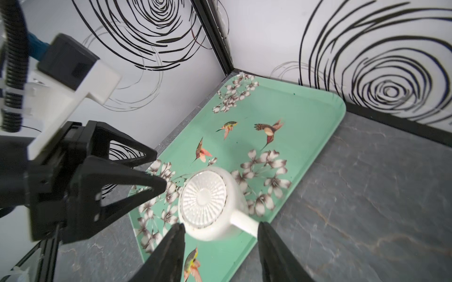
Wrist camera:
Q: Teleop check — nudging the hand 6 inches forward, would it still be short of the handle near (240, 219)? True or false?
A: False.
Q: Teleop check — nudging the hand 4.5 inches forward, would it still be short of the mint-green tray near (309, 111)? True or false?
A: True.
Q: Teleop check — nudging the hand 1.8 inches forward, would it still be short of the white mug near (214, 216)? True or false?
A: True.
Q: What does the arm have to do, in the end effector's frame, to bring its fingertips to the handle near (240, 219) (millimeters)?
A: 26 to the right, 84 down and 71 forward
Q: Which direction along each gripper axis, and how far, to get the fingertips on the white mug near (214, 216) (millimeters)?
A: 7 to the left, 86 down and 77 forward
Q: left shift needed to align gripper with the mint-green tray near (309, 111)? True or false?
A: False.
